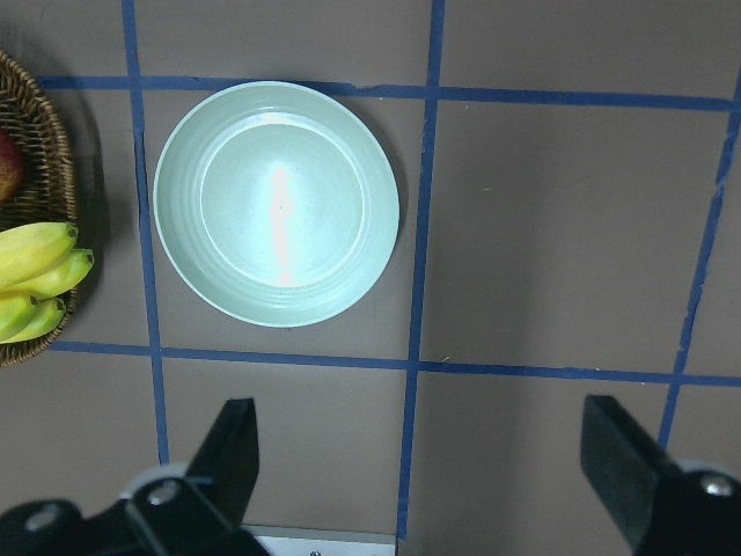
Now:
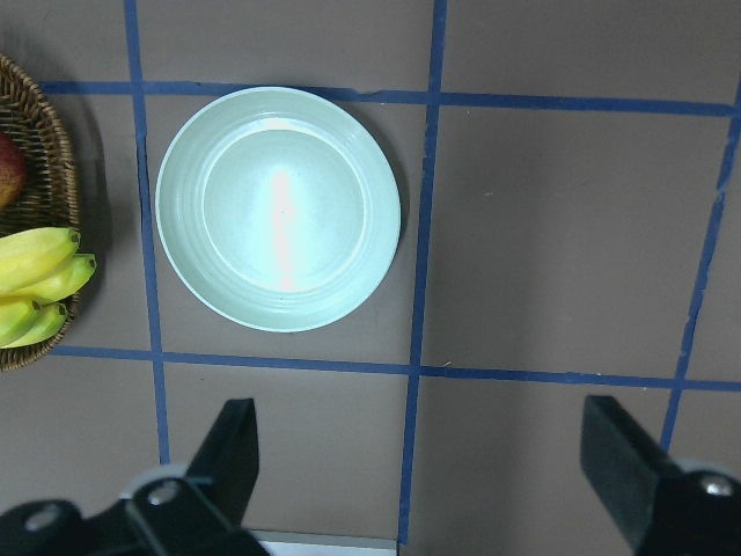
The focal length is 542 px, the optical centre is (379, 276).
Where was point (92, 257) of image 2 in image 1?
[89, 252]
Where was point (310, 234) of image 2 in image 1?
[309, 229]
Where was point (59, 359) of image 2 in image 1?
[58, 355]
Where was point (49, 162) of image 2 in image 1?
[46, 157]
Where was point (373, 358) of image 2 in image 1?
[372, 353]
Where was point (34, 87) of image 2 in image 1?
[31, 82]
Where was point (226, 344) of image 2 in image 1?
[224, 340]
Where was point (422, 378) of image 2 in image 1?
[420, 373]
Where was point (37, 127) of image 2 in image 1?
[34, 122]
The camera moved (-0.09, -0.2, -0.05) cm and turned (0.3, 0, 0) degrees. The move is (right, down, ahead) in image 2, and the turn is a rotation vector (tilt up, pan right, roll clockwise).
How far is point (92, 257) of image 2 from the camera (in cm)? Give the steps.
Match in image 1: (89, 252)
Lens distortion: small
Corrected for the turn = (89, 252) rotated by (-0.3, 0, 0) degrees = (89, 255)
Disparity in x = 89 - 92 = -3 px, too small to triangulate
Estimated depth ~ 42.3 cm
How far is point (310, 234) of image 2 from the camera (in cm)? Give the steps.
Match in image 1: (309, 229)
Lens distortion: small
Corrected for the turn = (309, 229) rotated by (-0.3, 0, 0) degrees = (309, 232)
Disparity in y = 232 - 234 = -2 px, too small to triangulate
Estimated depth ~ 45.5 cm
